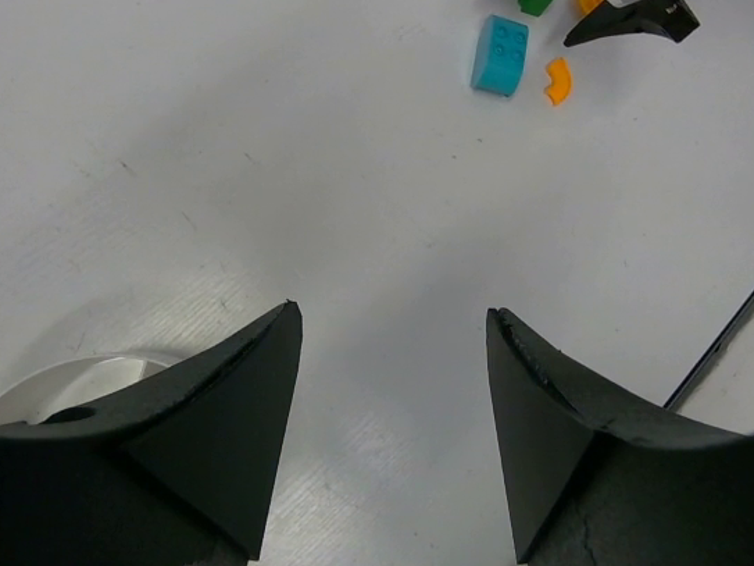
The estimated length of the cyan lego is 5.9 cm.
